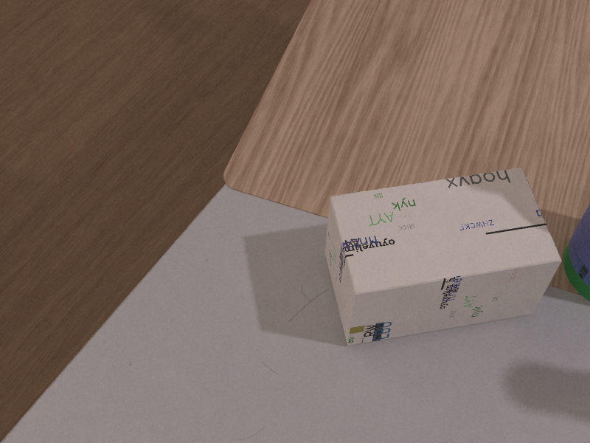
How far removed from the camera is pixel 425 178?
0.636 meters

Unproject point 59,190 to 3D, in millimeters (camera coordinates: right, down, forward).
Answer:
(-506, -67, 1775)

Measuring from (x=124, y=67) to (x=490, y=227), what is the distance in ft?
5.206

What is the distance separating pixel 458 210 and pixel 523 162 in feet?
0.466

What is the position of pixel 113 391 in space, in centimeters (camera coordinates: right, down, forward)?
(-11.9, 11.1, 54.0)

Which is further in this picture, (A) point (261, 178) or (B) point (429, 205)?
(A) point (261, 178)

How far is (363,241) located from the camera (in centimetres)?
51.7

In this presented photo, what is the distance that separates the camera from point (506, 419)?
53.3 cm

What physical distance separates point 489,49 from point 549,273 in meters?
0.261

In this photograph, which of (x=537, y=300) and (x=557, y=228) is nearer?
(x=537, y=300)

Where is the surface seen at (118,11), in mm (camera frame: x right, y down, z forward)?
(-444, -527, 2078)

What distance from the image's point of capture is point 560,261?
20.15 inches

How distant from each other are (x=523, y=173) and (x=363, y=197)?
0.108 metres

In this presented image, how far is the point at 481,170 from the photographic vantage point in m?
0.641

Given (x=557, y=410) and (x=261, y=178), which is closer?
(x=557, y=410)

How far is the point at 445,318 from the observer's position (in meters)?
0.551

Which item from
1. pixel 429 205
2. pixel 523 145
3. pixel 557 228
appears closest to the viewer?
pixel 429 205

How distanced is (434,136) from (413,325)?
0.584 feet

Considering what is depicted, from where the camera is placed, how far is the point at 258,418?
1.743 ft

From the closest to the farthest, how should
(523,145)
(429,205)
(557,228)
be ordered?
(429,205), (557,228), (523,145)

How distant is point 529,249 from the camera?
515 millimetres

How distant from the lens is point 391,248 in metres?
0.515

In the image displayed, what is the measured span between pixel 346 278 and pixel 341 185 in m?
0.127
